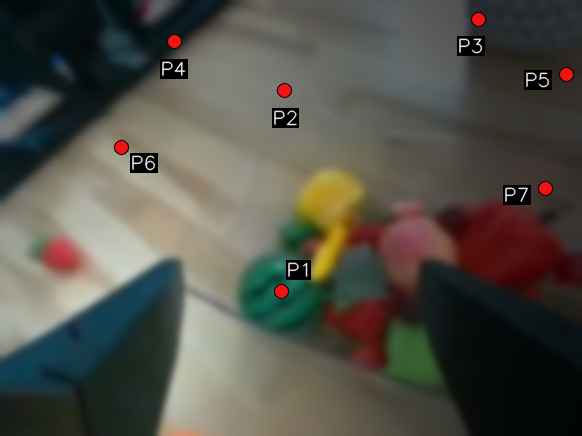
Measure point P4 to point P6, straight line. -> They're about 19.4 cm apart.
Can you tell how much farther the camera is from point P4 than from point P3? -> Roughly 18.9 cm.
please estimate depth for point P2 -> Around 53.7 cm.
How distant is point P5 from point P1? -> Just about 33.2 cm.
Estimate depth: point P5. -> I'd estimate 43.7 cm.
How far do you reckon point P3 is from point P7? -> Roughly 19.6 cm.
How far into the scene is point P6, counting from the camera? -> Approximately 56.4 cm.
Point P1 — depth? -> Somewhere near 32.2 cm.
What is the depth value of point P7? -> Approximately 37.9 cm.
